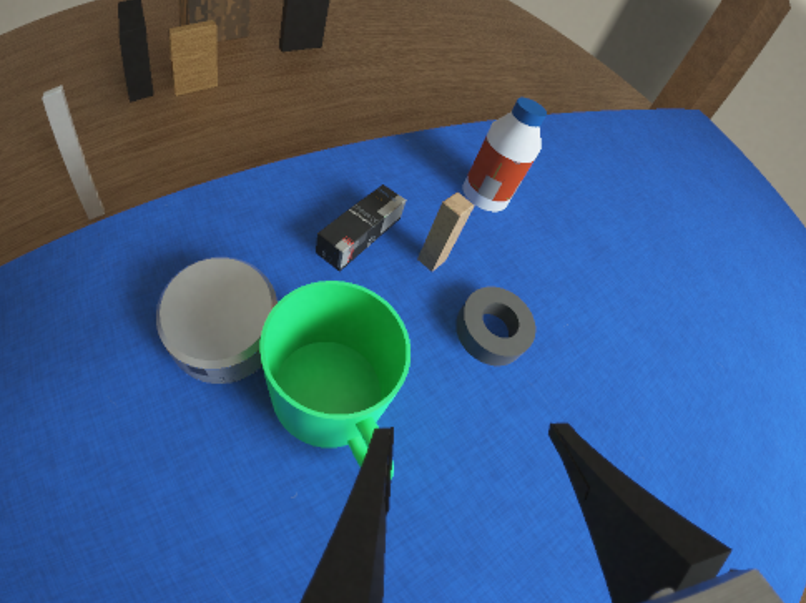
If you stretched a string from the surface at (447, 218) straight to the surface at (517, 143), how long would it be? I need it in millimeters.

around 113 mm

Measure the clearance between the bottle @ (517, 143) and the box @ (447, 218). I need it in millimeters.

around 86 mm

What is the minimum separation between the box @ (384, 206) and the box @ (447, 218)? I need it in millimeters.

around 38 mm

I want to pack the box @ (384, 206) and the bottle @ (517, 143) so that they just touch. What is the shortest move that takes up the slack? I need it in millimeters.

around 86 mm

